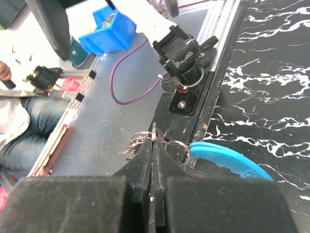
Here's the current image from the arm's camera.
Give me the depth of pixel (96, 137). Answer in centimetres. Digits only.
59.6
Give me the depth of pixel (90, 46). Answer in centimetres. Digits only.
80.7
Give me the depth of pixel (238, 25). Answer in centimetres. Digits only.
49.2
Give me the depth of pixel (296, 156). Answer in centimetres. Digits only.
30.2
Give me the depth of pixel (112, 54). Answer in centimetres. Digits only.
78.9
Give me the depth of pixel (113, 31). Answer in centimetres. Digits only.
67.4
